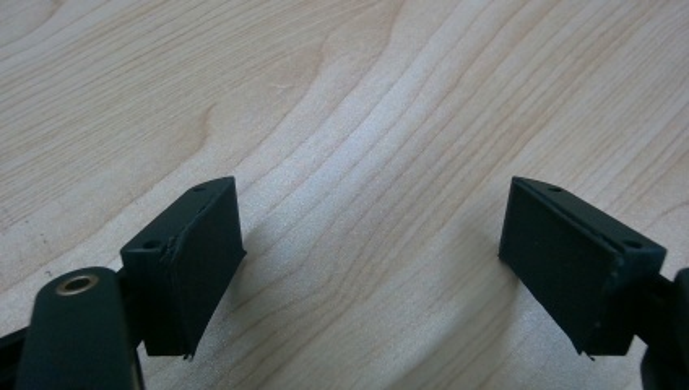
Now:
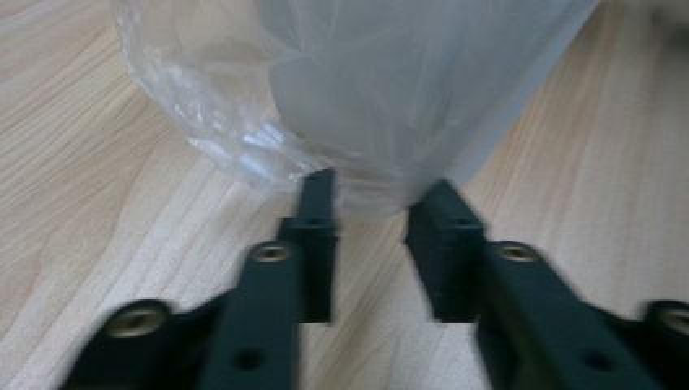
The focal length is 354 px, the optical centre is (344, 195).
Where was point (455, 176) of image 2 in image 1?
out of view
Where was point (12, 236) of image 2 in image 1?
[295, 27]
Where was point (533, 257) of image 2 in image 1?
on the gripper
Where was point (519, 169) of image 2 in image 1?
out of view
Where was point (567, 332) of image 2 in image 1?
on the gripper
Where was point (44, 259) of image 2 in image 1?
[326, 50]
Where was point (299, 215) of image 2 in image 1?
on the gripper
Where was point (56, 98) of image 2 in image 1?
out of view
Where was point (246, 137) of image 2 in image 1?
out of view
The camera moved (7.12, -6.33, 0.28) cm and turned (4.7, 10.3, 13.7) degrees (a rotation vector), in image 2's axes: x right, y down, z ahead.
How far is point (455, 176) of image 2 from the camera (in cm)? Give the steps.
Match in image 1: out of view, so can't triangulate
Estimated depth ≈ 13.2 cm
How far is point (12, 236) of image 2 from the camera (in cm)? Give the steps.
Match in image 1: (295, 27)
Lens distortion: small
Without the rotation = (295, 27) rotated by (-4.7, -10.3, -13.7) degrees = (195, 78)
Shift in x = 195 − 12 = 183 px
Pixels from centre = 195 − 344 = -149 px
Depth = (focal length × move right − pixels from centre × move ahead) / shift = (354 × 7.12 − (-149) × 0.28) / 183 = (2520.48 − (-41.72)) / 183 = 2562.2 / 183 = 14.0 cm
